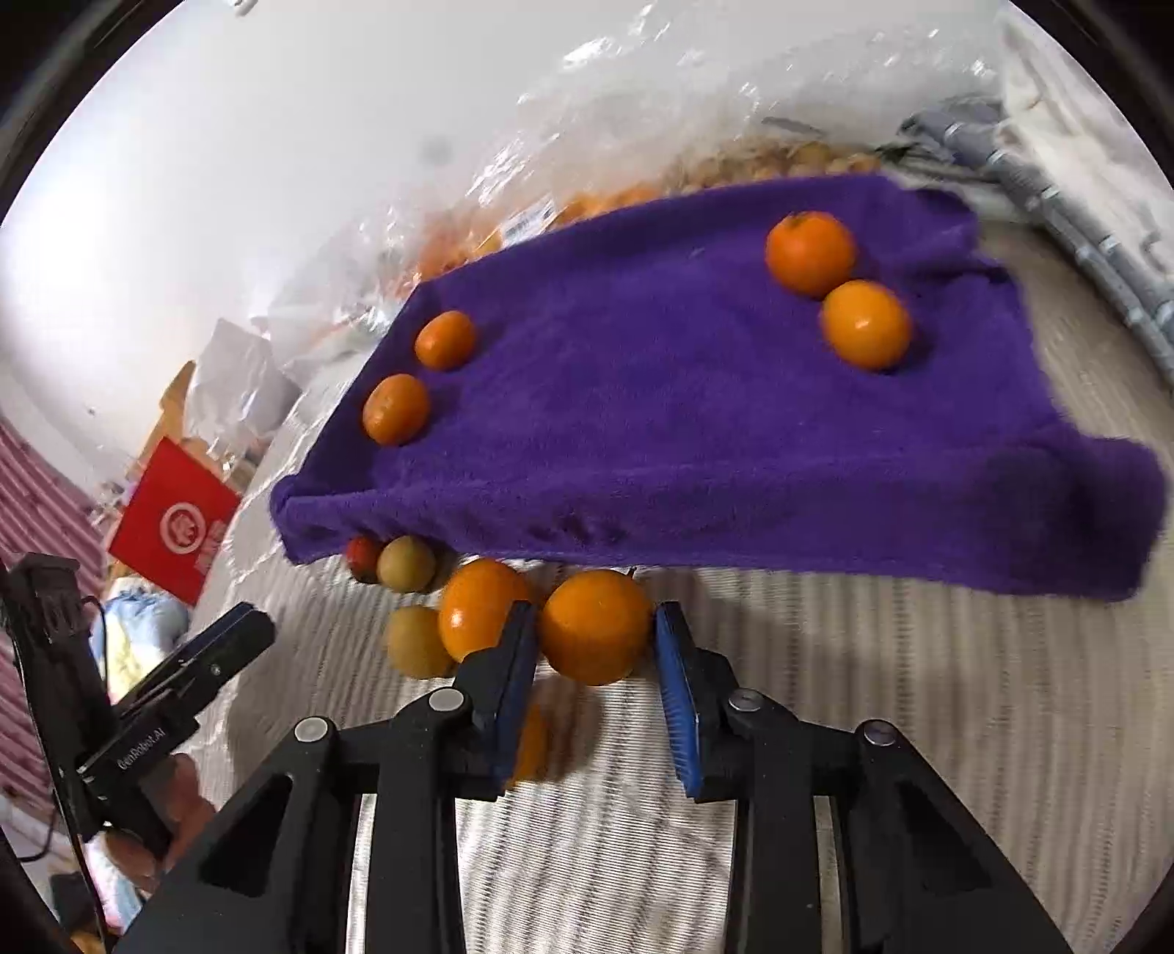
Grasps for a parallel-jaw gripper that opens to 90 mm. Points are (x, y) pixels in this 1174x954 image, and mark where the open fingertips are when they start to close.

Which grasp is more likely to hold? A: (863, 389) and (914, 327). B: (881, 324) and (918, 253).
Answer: A

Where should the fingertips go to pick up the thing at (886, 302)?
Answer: [[795, 323], [942, 368]]

